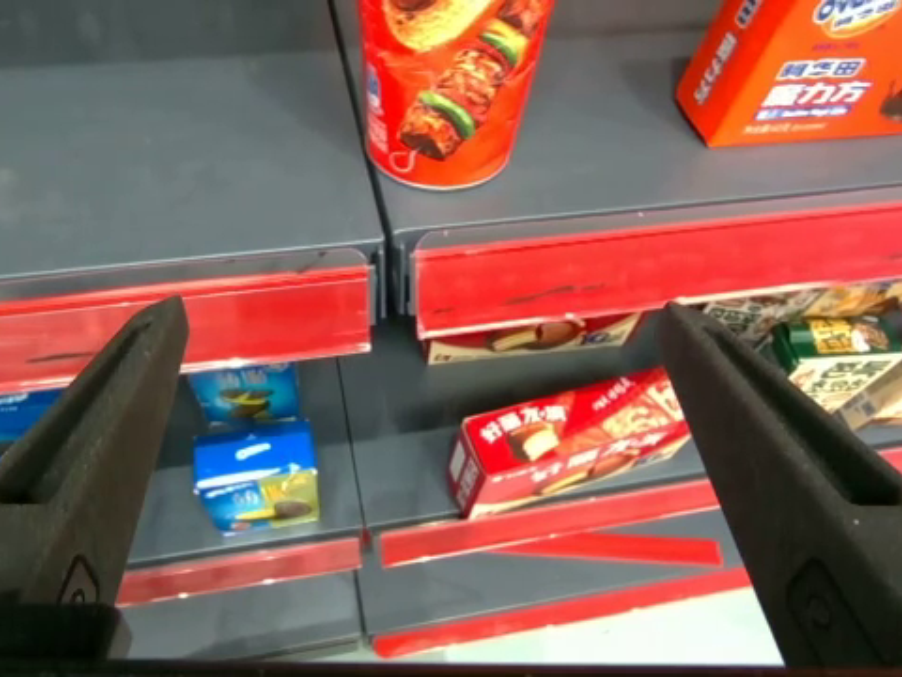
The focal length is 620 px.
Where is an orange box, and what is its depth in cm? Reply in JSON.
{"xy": [812, 68], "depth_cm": 25.3}
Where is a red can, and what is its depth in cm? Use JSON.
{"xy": [450, 47], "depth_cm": 21.1}
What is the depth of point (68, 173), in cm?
26.8
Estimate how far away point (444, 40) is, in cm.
20.9
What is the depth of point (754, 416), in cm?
9.1
